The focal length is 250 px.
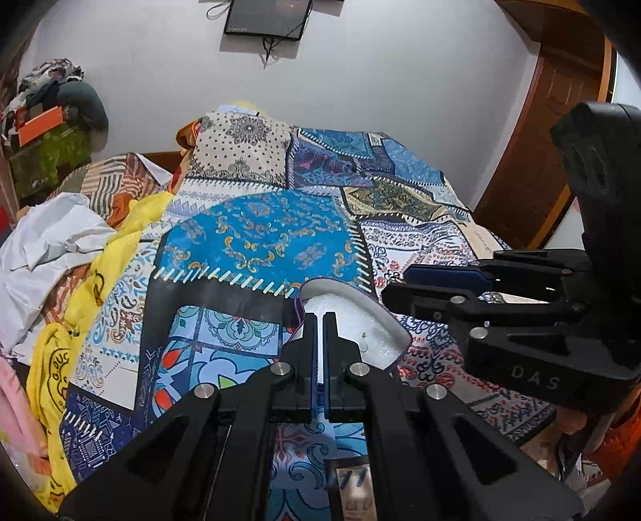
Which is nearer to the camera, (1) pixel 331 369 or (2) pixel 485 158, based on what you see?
(1) pixel 331 369

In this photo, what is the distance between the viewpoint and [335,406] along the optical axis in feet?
0.208

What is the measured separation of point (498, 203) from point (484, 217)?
0.211 metres

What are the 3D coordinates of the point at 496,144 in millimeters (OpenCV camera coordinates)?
(1586, -1025, 1628)

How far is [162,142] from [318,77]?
38.36 inches

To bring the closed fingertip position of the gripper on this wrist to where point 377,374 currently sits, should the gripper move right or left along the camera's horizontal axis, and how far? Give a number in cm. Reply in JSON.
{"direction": "right", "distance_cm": 1.9}

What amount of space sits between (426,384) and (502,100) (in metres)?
2.306

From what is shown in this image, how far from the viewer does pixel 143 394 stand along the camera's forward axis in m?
0.132

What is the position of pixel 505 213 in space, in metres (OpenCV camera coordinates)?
(1.550, -0.375, 1.621)

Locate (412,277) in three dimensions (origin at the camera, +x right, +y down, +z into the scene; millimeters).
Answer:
(58, 12, 149)

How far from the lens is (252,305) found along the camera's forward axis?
0.199 metres

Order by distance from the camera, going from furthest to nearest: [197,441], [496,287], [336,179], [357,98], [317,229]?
[357,98]
[336,179]
[317,229]
[496,287]
[197,441]

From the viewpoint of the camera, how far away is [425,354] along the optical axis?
19.0 cm

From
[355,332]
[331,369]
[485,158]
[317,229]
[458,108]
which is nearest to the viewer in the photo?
[331,369]

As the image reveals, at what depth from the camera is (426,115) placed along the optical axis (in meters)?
1.377

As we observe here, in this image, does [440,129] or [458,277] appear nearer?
[458,277]

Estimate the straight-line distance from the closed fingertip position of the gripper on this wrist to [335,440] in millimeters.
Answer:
87

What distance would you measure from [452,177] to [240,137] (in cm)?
192.0

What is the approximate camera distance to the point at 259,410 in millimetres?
57

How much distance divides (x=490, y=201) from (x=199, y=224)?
2.319 metres

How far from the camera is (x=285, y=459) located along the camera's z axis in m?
0.117

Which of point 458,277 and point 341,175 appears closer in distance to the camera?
point 458,277

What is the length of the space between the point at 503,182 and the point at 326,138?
6.051ft

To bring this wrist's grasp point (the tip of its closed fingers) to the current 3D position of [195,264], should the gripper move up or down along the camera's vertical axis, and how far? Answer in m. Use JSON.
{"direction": "up", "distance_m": 0.029}

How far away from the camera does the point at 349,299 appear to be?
210mm

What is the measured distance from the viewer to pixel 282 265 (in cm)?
24.5

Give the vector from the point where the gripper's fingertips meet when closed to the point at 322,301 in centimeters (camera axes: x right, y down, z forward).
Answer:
(0.1, 0.2, 7.7)
